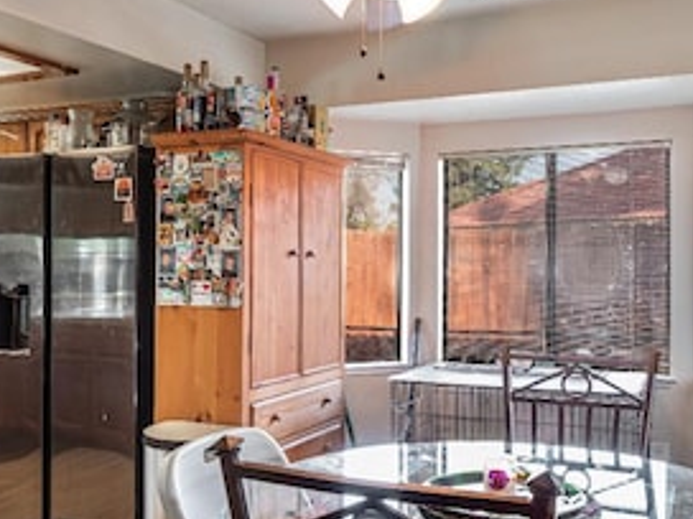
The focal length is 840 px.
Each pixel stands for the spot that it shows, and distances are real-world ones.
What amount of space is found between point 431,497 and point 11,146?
419 cm

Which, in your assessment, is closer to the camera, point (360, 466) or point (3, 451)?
point (360, 466)

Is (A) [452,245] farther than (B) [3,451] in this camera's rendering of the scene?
Yes

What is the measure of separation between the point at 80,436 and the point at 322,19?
7.25 feet

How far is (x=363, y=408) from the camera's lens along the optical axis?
15.4 feet

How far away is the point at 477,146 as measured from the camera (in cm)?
475

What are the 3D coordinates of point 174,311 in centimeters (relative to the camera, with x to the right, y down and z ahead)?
(-73, 23, 354)

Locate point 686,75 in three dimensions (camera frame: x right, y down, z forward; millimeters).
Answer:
(1427, -767, 3649)

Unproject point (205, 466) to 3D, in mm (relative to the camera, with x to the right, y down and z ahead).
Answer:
(-365, 537, 2134)

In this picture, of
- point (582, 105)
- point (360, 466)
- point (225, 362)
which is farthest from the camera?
point (582, 105)

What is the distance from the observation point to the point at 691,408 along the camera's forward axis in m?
4.26

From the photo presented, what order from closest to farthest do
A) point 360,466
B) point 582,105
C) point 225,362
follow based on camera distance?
point 360,466 < point 225,362 < point 582,105

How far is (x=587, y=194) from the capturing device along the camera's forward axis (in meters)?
4.57

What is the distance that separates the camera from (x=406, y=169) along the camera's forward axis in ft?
16.0

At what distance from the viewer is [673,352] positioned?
14.2ft

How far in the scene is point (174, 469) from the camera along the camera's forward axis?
195 centimetres

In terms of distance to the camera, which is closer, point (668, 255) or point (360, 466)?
point (360, 466)

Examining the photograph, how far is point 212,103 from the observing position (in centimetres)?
355

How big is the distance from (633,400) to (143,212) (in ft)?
6.86

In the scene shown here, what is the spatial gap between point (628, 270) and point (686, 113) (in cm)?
84

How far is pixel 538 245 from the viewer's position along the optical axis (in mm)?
4659

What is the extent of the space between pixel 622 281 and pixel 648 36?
133 cm

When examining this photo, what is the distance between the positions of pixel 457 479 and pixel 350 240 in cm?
272
